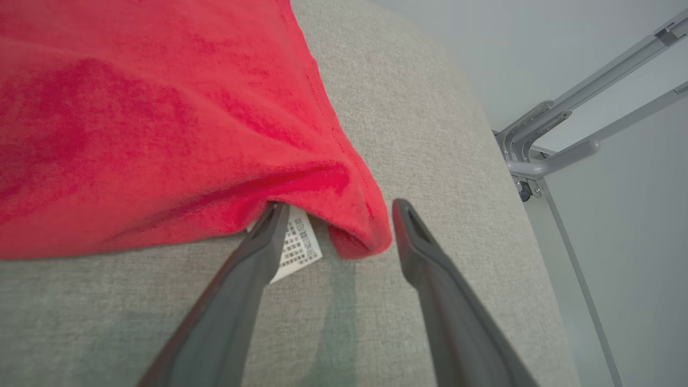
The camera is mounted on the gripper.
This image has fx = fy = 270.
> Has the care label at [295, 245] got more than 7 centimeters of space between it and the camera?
Yes.
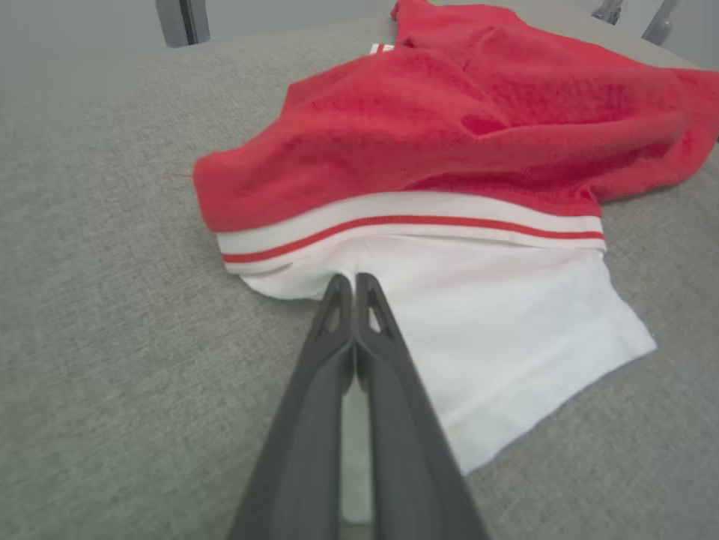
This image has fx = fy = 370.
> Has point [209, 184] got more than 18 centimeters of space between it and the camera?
No.
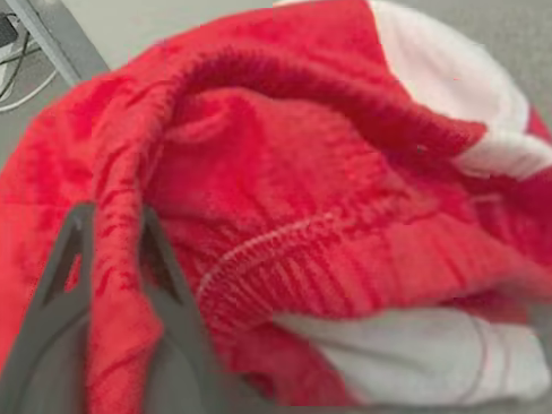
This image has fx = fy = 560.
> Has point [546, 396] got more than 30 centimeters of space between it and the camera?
No.
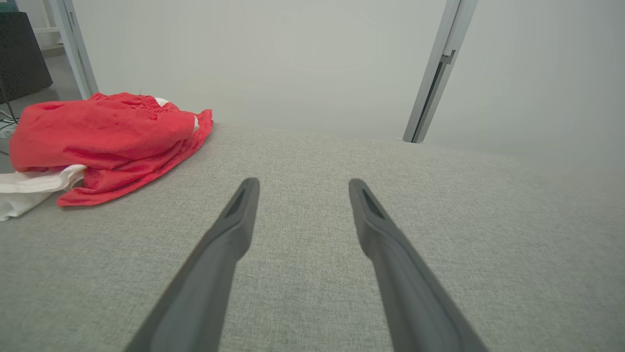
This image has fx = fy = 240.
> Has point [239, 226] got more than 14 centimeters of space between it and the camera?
No.
